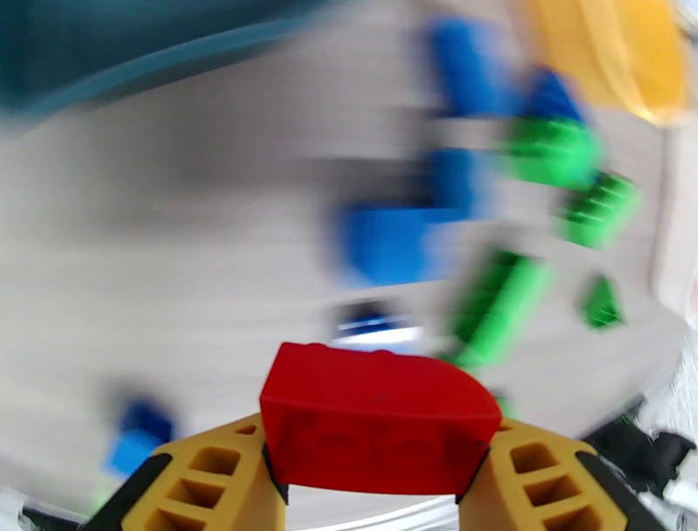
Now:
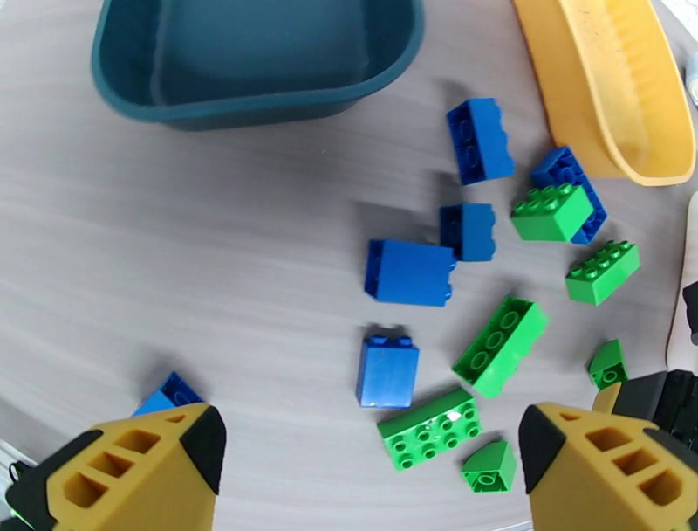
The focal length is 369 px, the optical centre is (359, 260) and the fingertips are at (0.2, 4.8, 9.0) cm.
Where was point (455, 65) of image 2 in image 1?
out of view
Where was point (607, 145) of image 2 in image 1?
[603, 71]
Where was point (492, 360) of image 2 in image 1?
[491, 321]
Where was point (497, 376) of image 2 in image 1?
[496, 336]
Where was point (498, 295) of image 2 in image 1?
[491, 246]
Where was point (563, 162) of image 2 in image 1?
[554, 89]
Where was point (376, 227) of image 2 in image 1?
[348, 186]
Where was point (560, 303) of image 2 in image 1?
[555, 246]
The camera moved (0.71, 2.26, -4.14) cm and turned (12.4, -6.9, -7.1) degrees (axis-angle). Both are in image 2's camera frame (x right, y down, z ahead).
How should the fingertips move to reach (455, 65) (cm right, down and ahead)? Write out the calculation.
In image 1: out of view, so can't triangulate
Depth ≈ 22.0 cm
Right of the camera ≈ 6.6 cm
Down from the camera ≈ -13.5 cm
Offset = (right, down, depth) - fingertips = (6.6, -13.5, 22.0) - (0.2, 4.8, 9.0) = (6.4, -18.3, 13.0) cm
Between the fingers? no
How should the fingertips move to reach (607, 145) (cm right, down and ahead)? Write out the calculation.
In image 1: (603, 71)
Lens distortion: too large to triangulate
Depth ≈ 17.3 cm
Right of the camera ≈ 15.0 cm
Down from the camera ≈ -7.0 cm
Offset = (right, down, depth) - fingertips = (15.0, -7.0, 17.3) - (0.2, 4.8, 9.0) = (14.8, -11.8, 8.3) cm
Between the fingers? no
